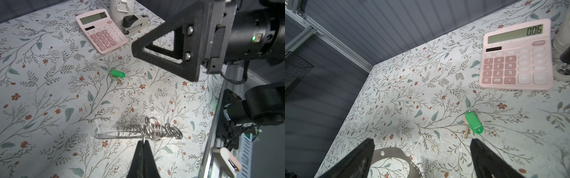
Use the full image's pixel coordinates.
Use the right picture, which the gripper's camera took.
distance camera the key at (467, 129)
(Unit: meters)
approximately 0.225 metres
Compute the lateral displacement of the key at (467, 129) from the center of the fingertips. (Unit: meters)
0.103 metres right
